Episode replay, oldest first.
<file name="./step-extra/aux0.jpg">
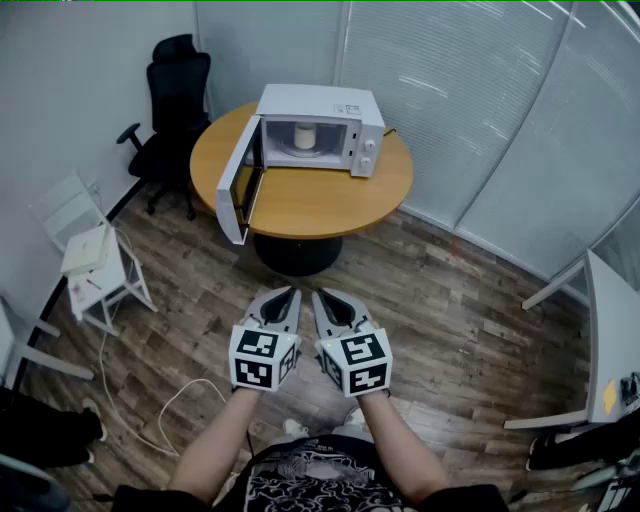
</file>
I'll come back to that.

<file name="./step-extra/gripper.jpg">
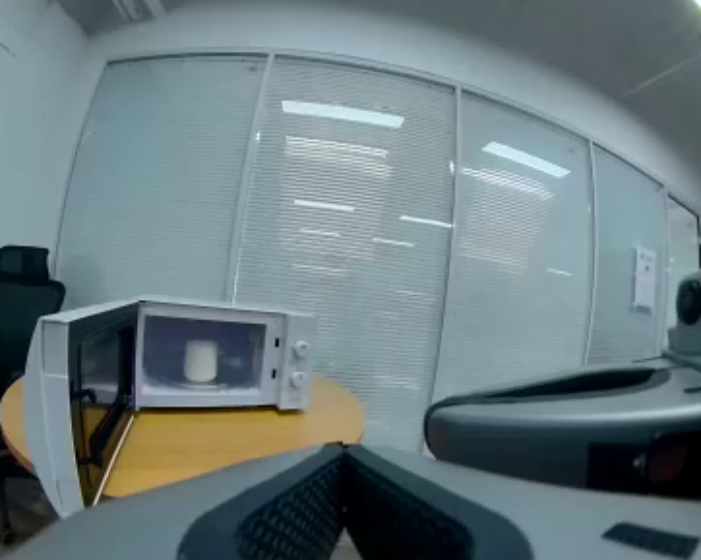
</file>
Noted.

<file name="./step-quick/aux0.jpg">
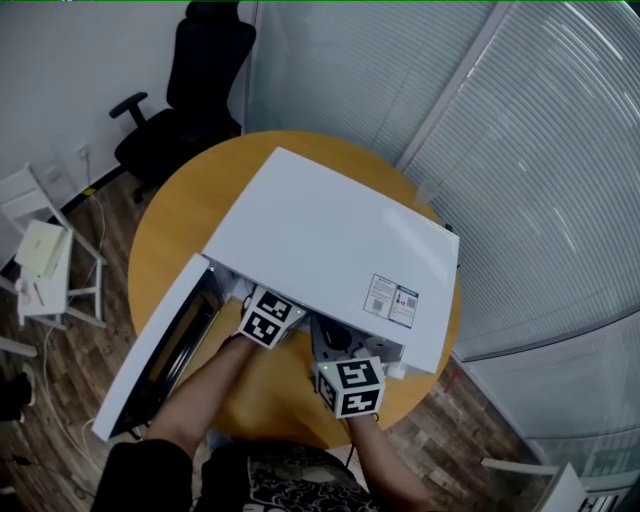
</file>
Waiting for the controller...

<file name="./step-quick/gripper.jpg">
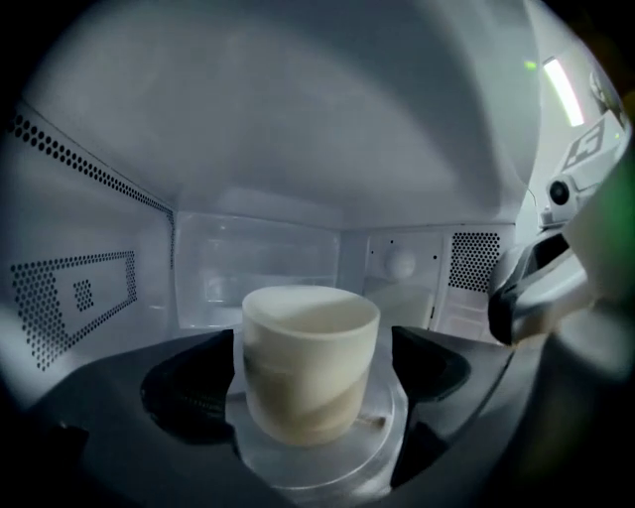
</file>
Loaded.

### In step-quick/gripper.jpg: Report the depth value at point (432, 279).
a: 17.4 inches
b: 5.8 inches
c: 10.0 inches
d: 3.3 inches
b: 5.8 inches

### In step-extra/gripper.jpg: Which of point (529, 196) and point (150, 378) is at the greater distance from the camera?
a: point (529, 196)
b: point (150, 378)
a: point (529, 196)

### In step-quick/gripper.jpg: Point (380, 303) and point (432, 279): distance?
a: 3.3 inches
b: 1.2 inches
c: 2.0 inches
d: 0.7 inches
a: 3.3 inches

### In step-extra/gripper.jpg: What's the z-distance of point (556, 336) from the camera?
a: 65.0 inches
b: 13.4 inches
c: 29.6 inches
a: 65.0 inches

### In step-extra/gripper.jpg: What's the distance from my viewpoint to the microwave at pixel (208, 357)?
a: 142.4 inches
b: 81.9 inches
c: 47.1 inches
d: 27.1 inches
d: 27.1 inches

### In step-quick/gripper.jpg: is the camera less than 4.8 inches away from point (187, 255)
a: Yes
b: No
b: No

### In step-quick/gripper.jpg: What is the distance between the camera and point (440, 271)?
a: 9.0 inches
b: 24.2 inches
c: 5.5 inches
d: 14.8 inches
c: 5.5 inches

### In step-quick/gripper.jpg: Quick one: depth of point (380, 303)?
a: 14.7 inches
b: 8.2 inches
b: 8.2 inches

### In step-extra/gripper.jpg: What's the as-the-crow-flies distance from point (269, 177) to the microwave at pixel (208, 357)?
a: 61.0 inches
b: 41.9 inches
b: 41.9 inches

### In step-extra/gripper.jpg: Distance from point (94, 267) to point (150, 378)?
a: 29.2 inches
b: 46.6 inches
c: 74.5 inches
b: 46.6 inches

